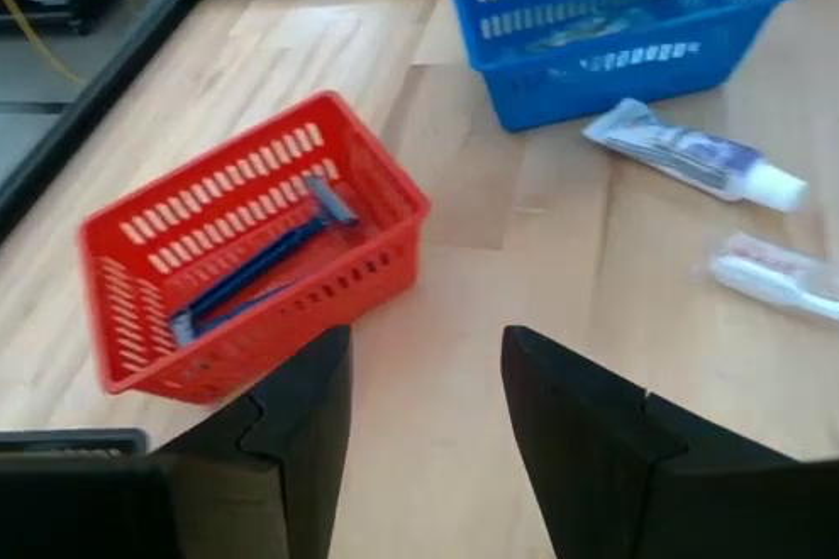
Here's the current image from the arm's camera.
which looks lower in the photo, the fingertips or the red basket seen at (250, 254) the fingertips
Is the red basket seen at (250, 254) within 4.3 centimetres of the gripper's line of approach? no
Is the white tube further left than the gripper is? no
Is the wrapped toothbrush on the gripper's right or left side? right
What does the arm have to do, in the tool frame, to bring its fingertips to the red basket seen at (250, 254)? left: 8.5 centimetres; down: 4.9 centimetres; forward: 19.8 centimetres
